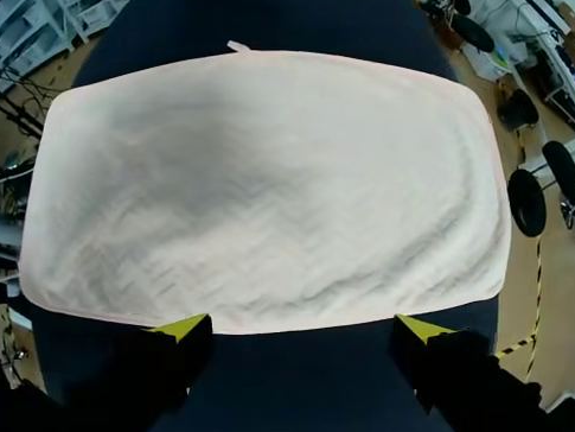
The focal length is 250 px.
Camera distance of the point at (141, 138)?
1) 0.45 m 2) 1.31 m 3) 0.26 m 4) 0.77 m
3
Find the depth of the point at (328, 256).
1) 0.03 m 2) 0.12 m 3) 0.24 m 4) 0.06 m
3
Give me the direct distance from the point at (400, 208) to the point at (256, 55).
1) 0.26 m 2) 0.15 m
1
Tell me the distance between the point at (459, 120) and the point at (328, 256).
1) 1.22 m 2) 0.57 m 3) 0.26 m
3
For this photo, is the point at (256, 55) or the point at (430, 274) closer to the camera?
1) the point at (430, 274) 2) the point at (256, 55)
1
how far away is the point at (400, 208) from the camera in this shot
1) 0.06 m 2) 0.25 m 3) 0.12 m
2
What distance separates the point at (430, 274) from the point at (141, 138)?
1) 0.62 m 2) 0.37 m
2
